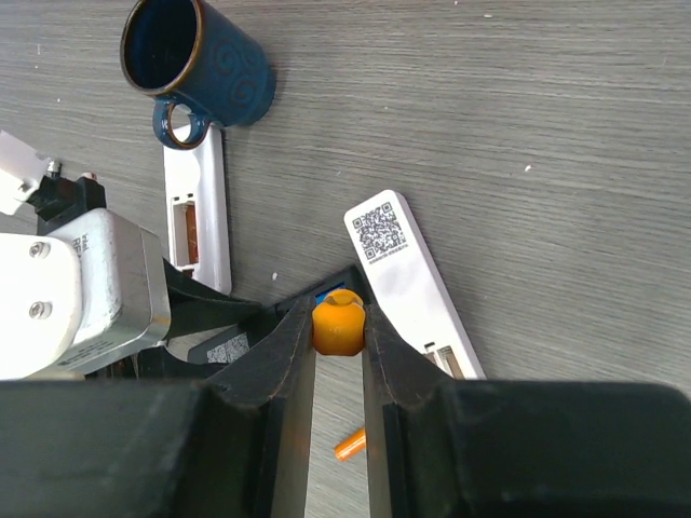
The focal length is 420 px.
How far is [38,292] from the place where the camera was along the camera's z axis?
0.119m

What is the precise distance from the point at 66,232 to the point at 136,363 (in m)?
0.068

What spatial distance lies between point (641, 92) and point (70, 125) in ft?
1.486

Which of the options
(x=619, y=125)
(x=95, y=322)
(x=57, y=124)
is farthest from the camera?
(x=57, y=124)

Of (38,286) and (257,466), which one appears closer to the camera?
(257,466)

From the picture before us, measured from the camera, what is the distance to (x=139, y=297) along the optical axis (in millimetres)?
124

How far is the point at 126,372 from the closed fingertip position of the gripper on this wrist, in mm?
99

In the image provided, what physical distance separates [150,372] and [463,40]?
23.7 cm

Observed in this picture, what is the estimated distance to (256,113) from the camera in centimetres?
29.0

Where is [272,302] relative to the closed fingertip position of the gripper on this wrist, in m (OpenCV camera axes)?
(-0.049, 0.013, 0.144)

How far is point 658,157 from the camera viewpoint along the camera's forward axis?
201 mm

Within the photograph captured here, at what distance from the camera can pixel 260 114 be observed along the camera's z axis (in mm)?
294

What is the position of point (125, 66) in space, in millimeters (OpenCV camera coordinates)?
(-131, -114, 247)

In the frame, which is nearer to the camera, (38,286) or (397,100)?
(38,286)

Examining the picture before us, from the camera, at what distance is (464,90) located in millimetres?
241

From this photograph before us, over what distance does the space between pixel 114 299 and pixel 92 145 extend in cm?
33.6

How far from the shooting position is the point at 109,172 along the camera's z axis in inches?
14.64

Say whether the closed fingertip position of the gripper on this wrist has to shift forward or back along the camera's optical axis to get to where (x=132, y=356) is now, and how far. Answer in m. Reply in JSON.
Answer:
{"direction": "forward", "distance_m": 0.024}

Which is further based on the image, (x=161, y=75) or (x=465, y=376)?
(x=161, y=75)

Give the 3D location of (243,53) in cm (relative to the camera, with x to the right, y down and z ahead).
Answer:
(-6.3, -12.4, 25.4)

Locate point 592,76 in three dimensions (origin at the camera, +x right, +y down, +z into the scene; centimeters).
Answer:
(12.5, -9.3, 21.3)

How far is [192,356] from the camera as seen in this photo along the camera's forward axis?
30.7 centimetres

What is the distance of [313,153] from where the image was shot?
0.927ft

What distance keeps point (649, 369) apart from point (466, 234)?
10.9 cm

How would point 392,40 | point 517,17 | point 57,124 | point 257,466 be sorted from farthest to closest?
point 57,124
point 392,40
point 517,17
point 257,466

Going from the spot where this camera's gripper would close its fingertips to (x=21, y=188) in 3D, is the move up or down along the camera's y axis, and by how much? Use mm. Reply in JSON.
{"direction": "up", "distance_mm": 39}

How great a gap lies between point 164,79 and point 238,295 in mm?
151
